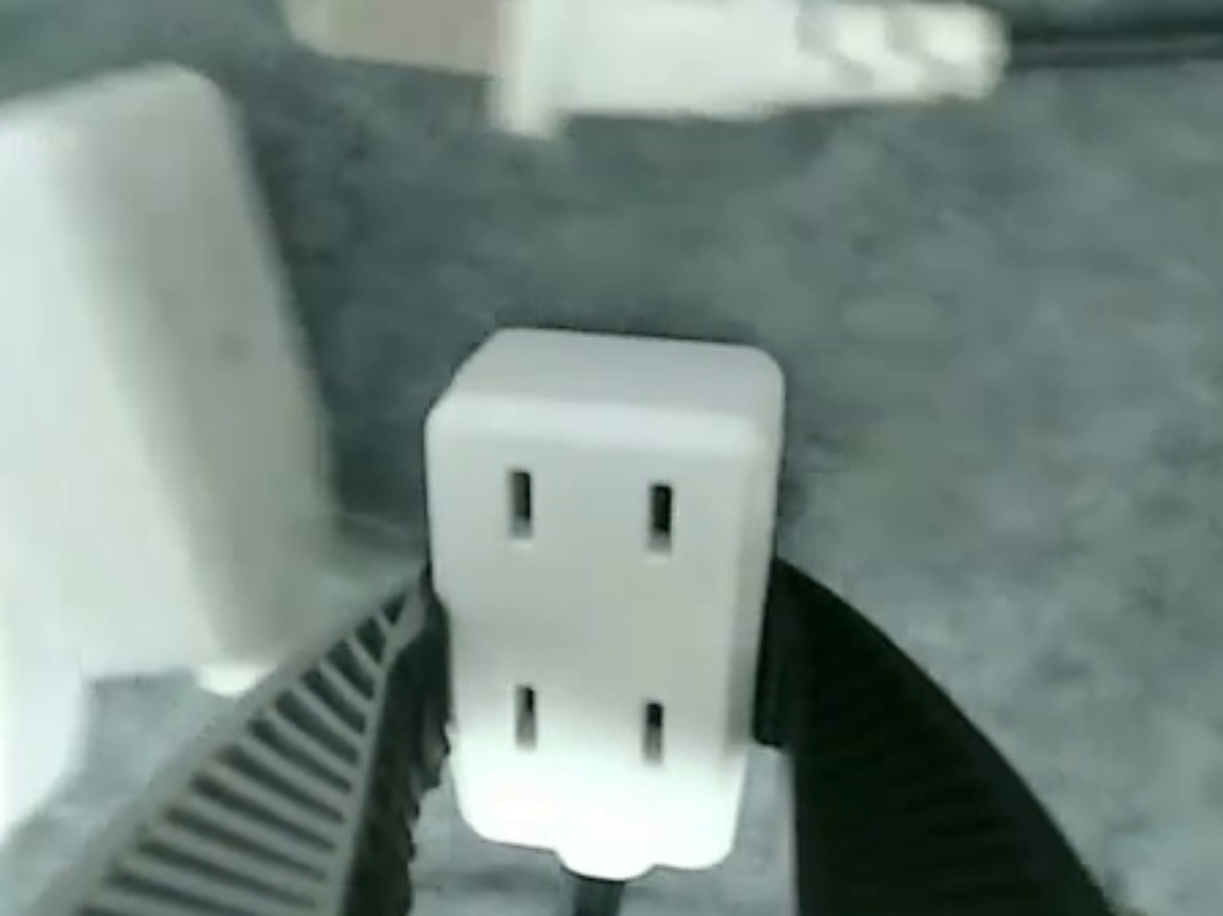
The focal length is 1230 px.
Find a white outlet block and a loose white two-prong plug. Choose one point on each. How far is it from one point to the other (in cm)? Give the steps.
White outlet block: at (604, 460), depth ≈ 11.3 cm
Loose white two-prong plug: at (656, 28), depth ≈ 10.9 cm
Offset across the image ≈ 3.8 cm
Depth offset = 11.3 - 10.9 = 0.4 cm
Total distance = √(offset across the image² + depth offset²) = √(3.8² + 0.4²) = 3.8 cm
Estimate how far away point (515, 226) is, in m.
0.13
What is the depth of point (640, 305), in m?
0.13
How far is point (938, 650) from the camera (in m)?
0.14
